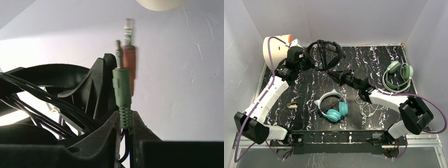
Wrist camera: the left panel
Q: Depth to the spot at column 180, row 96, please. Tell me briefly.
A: Around 26.5 inches.
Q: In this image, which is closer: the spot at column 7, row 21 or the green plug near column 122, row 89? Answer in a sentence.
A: The green plug near column 122, row 89 is the nearer one.
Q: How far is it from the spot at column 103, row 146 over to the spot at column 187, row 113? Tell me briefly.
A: Straight line: 26.2 inches.
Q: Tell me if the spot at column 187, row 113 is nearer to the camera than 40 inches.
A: yes
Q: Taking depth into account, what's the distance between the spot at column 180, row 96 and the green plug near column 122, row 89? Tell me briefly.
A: Best guess: 24.0 inches.
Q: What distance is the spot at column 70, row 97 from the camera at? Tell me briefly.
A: Somewhere near 10.9 inches.
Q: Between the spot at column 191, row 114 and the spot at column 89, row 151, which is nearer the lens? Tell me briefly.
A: The spot at column 89, row 151.
